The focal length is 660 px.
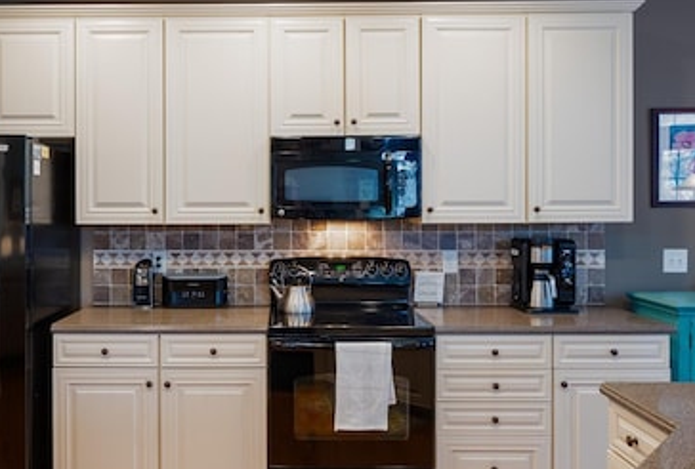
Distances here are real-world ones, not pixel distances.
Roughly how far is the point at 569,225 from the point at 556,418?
1032 millimetres

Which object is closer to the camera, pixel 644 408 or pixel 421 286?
pixel 644 408

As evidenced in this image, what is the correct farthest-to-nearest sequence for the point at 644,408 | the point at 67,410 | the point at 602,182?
the point at 602,182 > the point at 67,410 > the point at 644,408

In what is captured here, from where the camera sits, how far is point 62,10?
9.52ft

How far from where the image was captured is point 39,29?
290 centimetres

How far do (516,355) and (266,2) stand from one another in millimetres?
2046

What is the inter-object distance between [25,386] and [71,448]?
386mm

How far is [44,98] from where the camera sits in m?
2.92

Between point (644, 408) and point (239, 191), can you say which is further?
point (239, 191)

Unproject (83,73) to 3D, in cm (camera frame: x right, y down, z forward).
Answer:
(-125, -76, 294)

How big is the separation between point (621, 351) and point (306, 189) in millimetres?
1525

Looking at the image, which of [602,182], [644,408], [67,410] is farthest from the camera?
[602,182]

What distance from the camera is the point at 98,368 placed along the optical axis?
275 centimetres

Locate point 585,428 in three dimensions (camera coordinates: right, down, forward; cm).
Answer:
(100, 83, 303)

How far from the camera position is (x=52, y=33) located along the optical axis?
2910 mm

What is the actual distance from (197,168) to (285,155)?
0.42 m

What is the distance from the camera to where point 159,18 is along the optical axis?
2.96 m

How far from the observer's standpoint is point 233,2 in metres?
3.25

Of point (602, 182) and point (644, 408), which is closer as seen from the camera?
point (644, 408)

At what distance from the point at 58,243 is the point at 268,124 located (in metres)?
1.12

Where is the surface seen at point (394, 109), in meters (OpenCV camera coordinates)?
(0.21, -0.59, 3.13)

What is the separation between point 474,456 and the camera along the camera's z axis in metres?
2.99

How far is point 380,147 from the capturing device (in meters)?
3.07
